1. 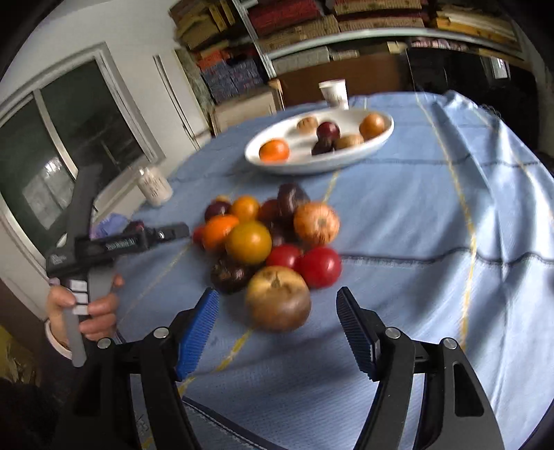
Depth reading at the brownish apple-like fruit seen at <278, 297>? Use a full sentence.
The brownish apple-like fruit seen at <278, 297> lies at roughly 12.4cm from the camera.
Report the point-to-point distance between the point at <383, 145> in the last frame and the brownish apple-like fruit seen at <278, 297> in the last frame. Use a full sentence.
distance from the point at <383, 145> in the last frame to the brownish apple-like fruit seen at <278, 297> in the last frame is roughly 28.9cm
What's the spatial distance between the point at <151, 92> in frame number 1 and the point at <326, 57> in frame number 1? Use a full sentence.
A straight line from the point at <151, 92> in frame number 1 to the point at <326, 57> in frame number 1 would be 124.1cm long.
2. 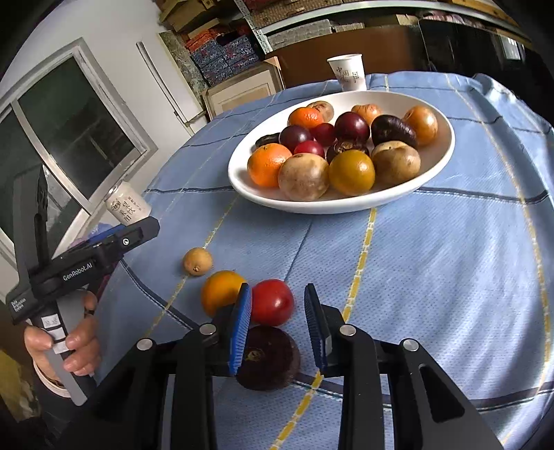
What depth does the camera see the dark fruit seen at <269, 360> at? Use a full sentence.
Seen from the camera, the dark fruit seen at <269, 360> lies at a depth of 10.5cm.
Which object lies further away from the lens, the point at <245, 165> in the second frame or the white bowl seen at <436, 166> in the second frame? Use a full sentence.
Of the point at <245, 165> in the second frame and the white bowl seen at <436, 166> in the second frame, the more remote from the camera is the point at <245, 165> in the second frame.
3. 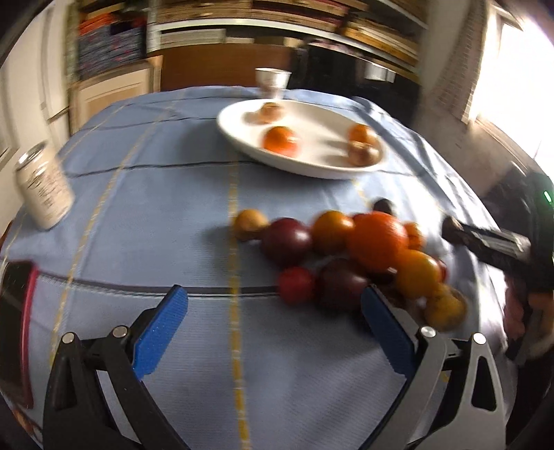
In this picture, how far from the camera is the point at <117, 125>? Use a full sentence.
From the viewpoint of this photo, the point at <117, 125> is 31.2cm away.
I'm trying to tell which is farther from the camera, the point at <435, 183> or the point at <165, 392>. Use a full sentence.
Comparing the point at <165, 392> and the point at <435, 183>, the more distant object is the point at <435, 183>.
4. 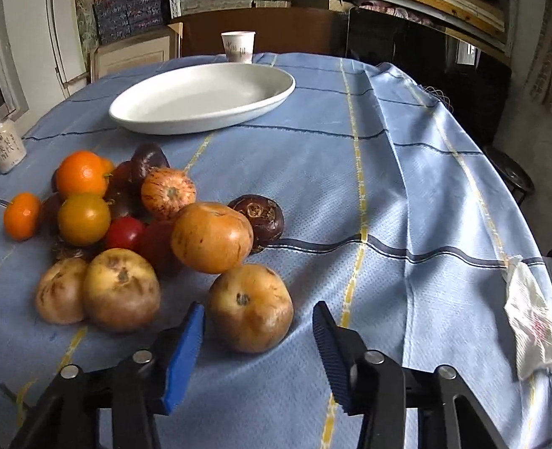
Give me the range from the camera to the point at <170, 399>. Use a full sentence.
In this image, the depth of the point at <170, 399> is roughly 5.8cm.
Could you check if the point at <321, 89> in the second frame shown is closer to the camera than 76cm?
yes
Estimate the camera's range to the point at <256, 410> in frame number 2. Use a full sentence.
The range from the camera to the point at <256, 410> in frame number 2 is 10.1cm.
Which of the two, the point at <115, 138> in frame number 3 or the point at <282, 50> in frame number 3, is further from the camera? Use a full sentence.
Ranking the point at <115, 138> in frame number 3 and the point at <282, 50> in frame number 3 by depth, the farther comes out as the point at <282, 50> in frame number 3.
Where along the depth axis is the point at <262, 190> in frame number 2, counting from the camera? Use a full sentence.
The z-distance from the camera to the point at <262, 190> in frame number 2 is 20.0cm.
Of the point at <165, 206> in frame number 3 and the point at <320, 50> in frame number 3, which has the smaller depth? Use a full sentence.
Of the point at <165, 206> in frame number 3 and the point at <320, 50> in frame number 3, nearest the camera position is the point at <165, 206> in frame number 3.
